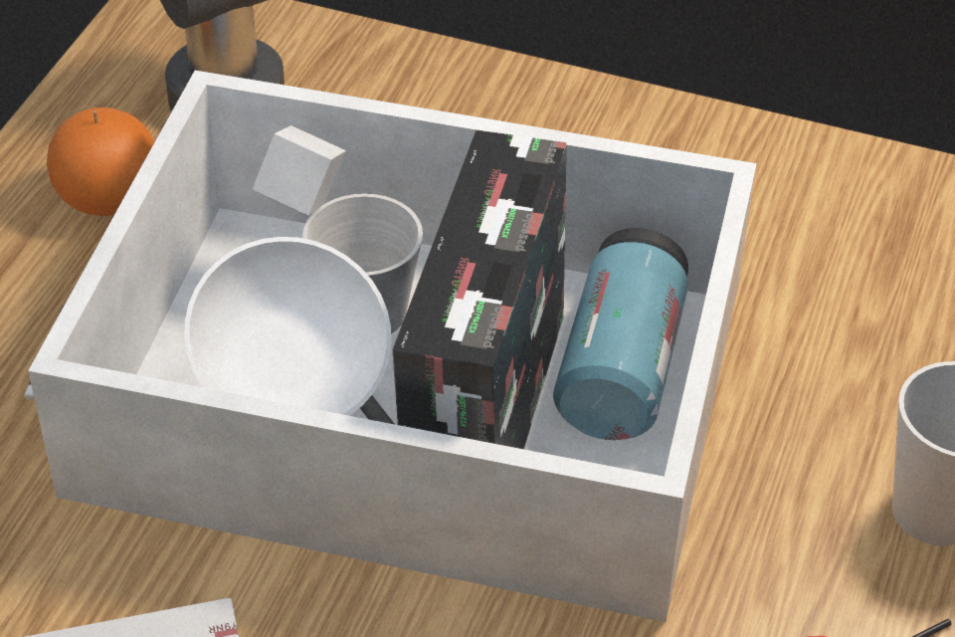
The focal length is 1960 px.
[INFO] viewer distance to the box at (x=487, y=296): 3.8 ft.
[INFO] the bowl at (x=289, y=326) depth value: 4.2 ft.
[INFO] the surface at (x=304, y=236) distance from lens: 4.4 ft.
[INFO] camera depth of the jar at (x=623, y=335): 4.2 ft.
[INFO] depth of the cube at (x=298, y=170): 4.3 ft.
[INFO] lens-to-surface at (x=683, y=255) distance: 4.5 ft.
[INFO] lens-to-surface at (x=462, y=254) distance: 3.9 ft.
